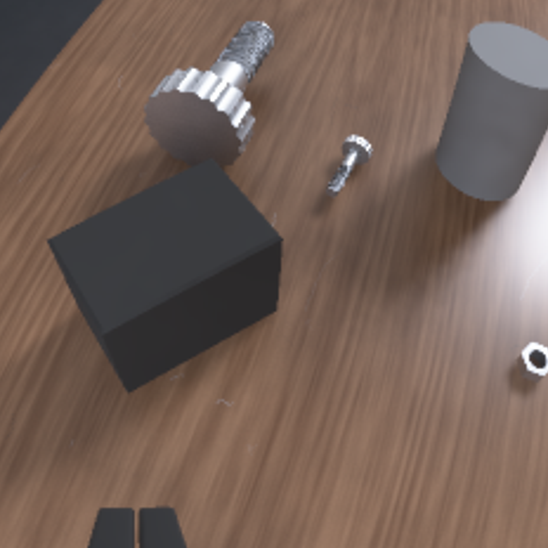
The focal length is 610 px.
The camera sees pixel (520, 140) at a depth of 25 centimeters.
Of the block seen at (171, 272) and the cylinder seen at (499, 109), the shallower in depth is the block.
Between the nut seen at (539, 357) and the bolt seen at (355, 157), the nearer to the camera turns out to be the nut.
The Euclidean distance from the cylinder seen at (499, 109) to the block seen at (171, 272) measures 15 centimeters.
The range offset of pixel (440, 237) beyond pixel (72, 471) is 7 centimeters.
